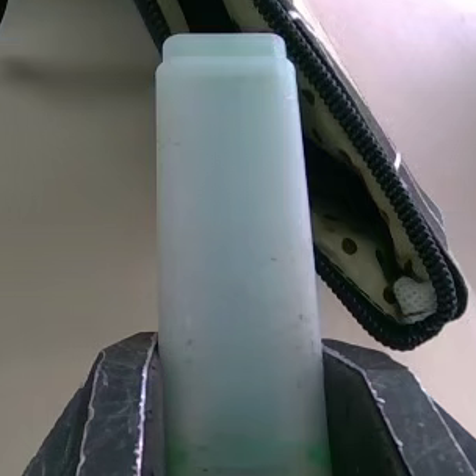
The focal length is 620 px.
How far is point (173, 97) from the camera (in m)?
0.096
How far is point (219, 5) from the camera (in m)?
0.129
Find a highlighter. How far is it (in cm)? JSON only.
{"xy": [227, 271], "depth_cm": 8.8}
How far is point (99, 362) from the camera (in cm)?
8.2
